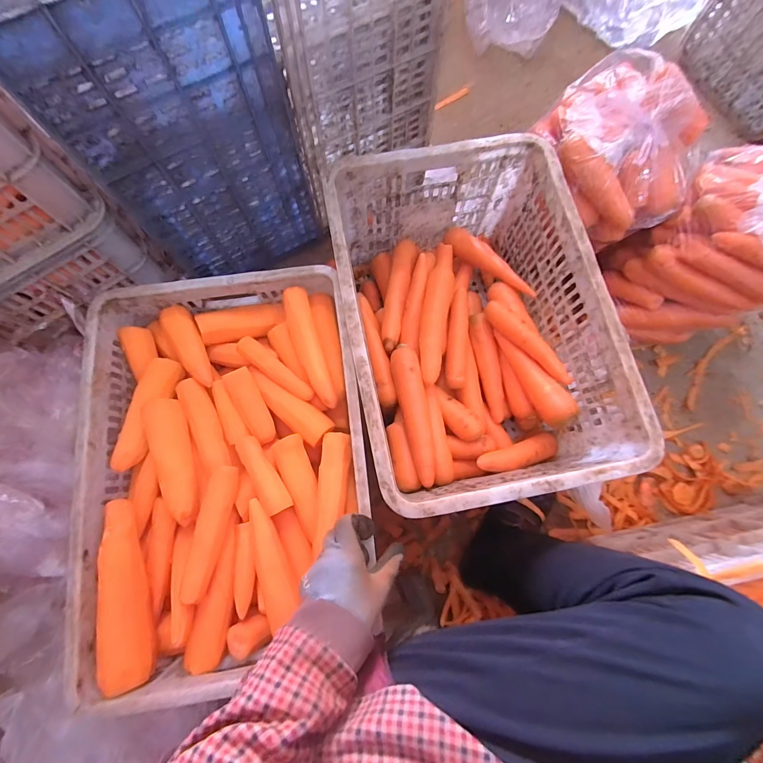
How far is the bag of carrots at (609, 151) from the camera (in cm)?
59.4
